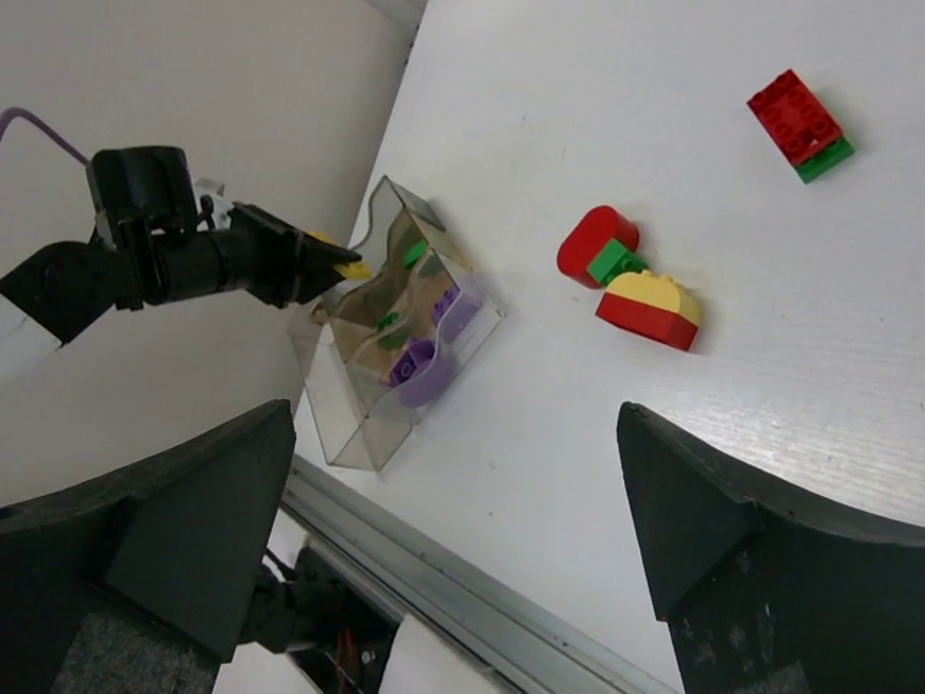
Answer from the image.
Find: distance between gripper tips and the small green brick seen at (614, 259). (in cm) A rough figure will do.
Answer: Estimated at 30 centimeters.
The small red rectangular plastic brick seen at (791, 114): left or right of the hand?
Answer: right
After going 10 centimeters forward, am I still short of the small red rectangular plastic brick seen at (791, 114)? (yes/no)
Answer: Yes
